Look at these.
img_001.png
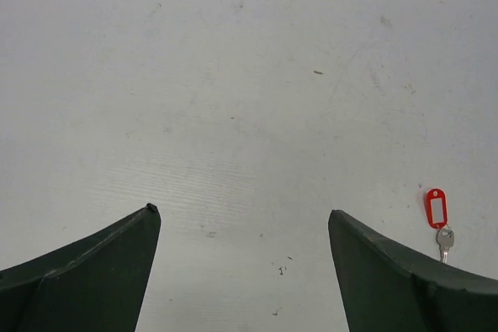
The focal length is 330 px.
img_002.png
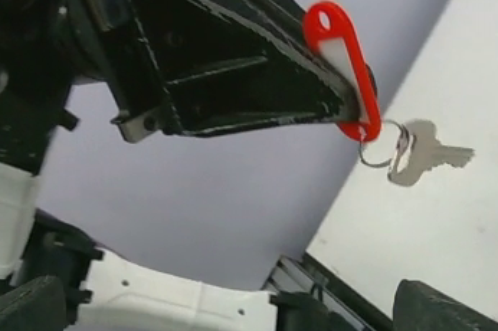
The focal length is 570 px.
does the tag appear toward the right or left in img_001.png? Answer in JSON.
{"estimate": "right"}
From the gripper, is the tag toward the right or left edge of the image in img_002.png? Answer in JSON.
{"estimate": "right"}
